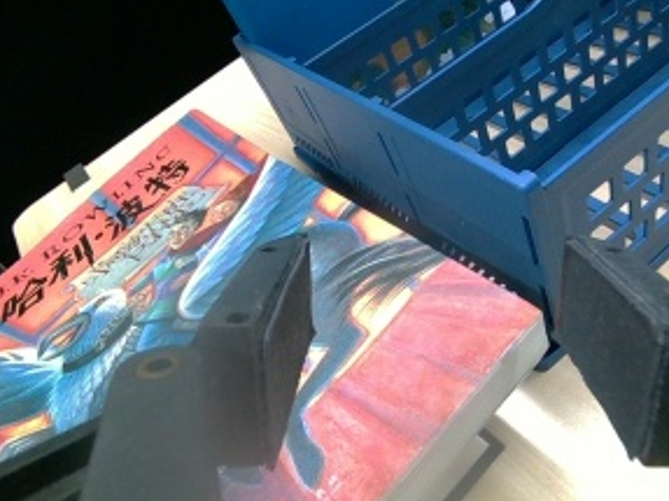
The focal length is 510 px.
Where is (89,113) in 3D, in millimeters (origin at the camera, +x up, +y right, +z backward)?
(243, -427, -938)

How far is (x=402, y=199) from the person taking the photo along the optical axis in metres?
0.246

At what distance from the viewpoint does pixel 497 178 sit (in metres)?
0.154

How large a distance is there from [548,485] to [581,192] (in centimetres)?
10.3

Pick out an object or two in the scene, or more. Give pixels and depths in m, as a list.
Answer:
- flat book (131,276): 0.235 m
- rack (553,110): 0.252 m

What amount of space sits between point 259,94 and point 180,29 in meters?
0.560

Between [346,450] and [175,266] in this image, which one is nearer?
[346,450]

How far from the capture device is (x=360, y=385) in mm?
149

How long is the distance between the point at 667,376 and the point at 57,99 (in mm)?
1020

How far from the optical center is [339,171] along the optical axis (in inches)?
12.25

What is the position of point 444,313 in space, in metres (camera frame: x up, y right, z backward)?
(-0.019, 0.033, -0.151)

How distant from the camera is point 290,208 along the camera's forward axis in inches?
8.34

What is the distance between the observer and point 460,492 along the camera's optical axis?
183 millimetres

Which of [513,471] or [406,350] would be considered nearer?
[406,350]

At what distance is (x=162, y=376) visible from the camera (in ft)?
0.239

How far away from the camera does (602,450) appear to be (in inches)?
6.69

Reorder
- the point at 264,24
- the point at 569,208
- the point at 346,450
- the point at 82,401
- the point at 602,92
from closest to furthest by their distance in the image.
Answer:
the point at 346,450 < the point at 569,208 < the point at 82,401 < the point at 602,92 < the point at 264,24
